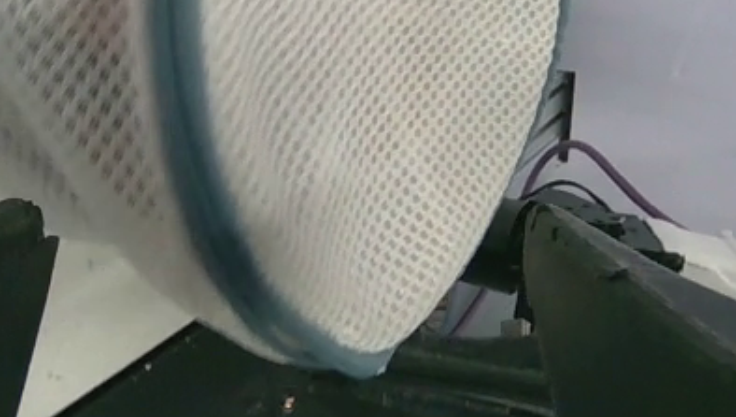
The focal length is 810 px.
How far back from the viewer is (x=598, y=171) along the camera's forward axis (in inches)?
32.29

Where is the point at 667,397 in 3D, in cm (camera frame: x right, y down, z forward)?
(3.2, 2.0, 9.2)

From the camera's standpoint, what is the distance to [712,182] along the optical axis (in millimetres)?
769

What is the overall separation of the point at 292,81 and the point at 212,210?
33 mm

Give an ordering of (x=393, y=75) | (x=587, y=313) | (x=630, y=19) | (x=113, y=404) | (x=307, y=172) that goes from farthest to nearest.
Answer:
(x=630, y=19) → (x=113, y=404) → (x=393, y=75) → (x=307, y=172) → (x=587, y=313)

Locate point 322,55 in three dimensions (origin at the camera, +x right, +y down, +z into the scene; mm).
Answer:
(-10, -33, 172)

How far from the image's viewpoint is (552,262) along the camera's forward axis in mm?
134

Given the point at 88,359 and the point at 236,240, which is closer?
the point at 236,240

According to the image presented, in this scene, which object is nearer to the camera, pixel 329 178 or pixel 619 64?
pixel 329 178

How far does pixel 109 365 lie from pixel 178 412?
0.182ft

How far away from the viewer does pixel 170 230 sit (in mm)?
153

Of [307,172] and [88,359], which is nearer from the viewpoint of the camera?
[307,172]

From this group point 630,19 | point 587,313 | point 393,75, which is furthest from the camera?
point 630,19

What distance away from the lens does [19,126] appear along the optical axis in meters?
0.170

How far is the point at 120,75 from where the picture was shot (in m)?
0.144

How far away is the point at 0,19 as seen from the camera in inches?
6.11

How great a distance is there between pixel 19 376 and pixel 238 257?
0.145 feet

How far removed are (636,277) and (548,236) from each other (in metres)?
0.031

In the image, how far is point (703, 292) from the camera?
10.3 cm

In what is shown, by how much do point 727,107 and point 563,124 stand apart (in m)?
0.149

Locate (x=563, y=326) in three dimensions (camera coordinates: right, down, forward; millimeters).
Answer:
(30, 18, 129)

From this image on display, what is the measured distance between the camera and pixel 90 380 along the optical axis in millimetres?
310
